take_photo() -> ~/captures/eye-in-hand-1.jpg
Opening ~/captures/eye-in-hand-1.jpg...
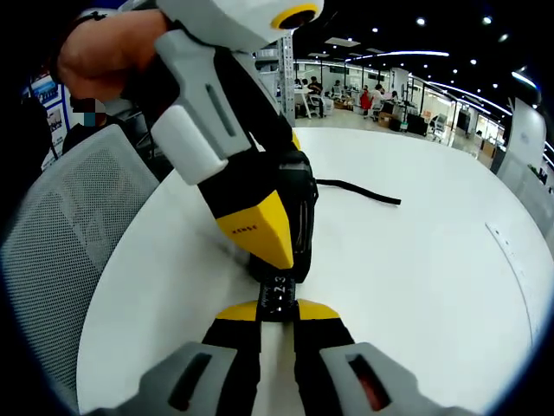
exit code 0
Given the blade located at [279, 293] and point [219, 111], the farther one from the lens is the blade located at [279, 293].
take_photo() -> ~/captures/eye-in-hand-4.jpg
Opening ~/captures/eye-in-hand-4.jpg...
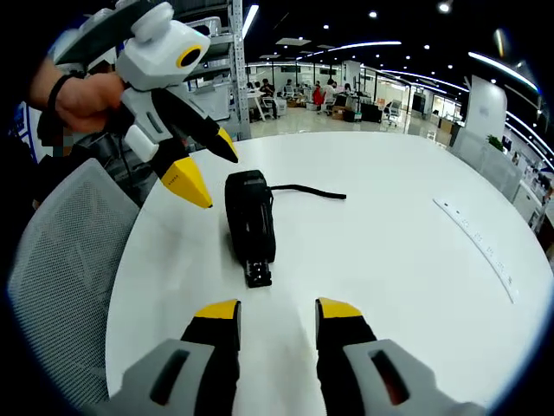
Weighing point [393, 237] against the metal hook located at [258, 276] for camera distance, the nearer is the metal hook located at [258, 276].
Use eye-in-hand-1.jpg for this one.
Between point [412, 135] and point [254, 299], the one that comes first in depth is point [254, 299].
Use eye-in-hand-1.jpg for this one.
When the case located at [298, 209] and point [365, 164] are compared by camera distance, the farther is point [365, 164].
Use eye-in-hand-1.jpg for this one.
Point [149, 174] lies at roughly 11 in from the camera.
